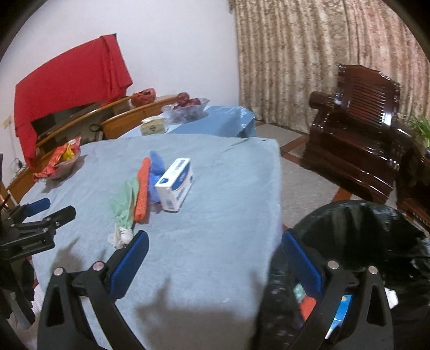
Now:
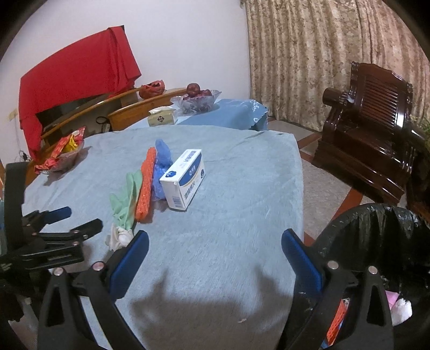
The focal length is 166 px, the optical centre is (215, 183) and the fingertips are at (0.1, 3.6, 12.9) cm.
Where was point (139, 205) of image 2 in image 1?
[137, 208]
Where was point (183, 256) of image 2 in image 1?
[176, 249]
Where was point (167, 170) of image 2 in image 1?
[161, 177]
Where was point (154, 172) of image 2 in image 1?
[149, 179]
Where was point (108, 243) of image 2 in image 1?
[112, 241]
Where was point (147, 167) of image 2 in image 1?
[143, 175]
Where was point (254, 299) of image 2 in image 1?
[242, 292]
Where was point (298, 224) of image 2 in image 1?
[273, 221]
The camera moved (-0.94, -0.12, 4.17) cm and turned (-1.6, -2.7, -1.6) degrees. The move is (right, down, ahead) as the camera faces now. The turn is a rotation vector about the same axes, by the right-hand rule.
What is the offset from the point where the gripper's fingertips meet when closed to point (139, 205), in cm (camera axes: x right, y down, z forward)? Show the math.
In image 1: (137, 208)
Lens distortion: small
Corrected for the turn = (137, 208) rotated by (1.6, 2.7, 1.6) degrees = (146, 201)
Disparity in x = 146 − 139 = 7 px, too small to triangulate
Depth ≈ 23.3 cm
Right of the camera ≈ -11.6 cm
Down from the camera ≈ 3.4 cm
From the fingertips = (right, down, depth) − fingertips = (-11.6, 3.4, 23.3) − (0.1, 3.6, 12.9) = (-11.7, -0.2, 10.4) cm
Would closing now pinch that exact spot? no
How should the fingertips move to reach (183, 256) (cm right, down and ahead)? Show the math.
In image 1: (176, 249)
Lens distortion: small
Corrected for the turn = (176, 249) rotated by (1.6, 2.7, 1.6) degrees = (183, 242)
Disparity in y = 242 − 256 = -14 px
Pixels from centre = 242 − 183 = 59 px
Depth = (focal length × move down − pixels from centre × move ahead) / disparity = (166 × (-0.12) − 59 × 4.17) / (-14) = (-19.92 − 246.03) / (-14) = -265.95 / (-14) = 19.0 cm
Right of the camera ≈ -3.9 cm
Down from the camera ≈ 9.0 cm
From the fingertips = (right, down, depth) − fingertips = (-3.9, 9.0, 19.0) − (0.1, 3.6, 12.9) = (-4.0, 5.4, 6.1) cm
Would closing now pinch that exact spot? no
